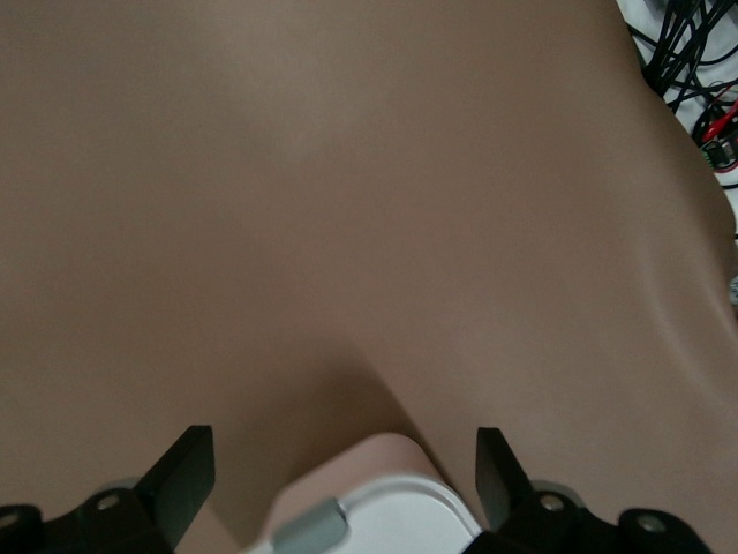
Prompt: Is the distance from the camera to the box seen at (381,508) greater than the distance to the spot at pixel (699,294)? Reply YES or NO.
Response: NO

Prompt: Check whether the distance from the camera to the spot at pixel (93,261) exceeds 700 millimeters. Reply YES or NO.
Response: NO

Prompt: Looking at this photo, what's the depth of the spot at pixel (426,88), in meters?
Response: 0.467 meters

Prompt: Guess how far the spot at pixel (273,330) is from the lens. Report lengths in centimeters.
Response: 49.4 centimeters

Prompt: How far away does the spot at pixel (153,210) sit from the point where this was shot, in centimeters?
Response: 47.2 centimeters

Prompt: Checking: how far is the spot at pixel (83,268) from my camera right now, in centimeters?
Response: 47.7 centimeters

